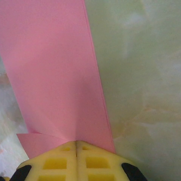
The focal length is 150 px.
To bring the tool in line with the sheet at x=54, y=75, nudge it left.
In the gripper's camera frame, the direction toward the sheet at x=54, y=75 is up.
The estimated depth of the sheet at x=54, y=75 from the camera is 88mm.
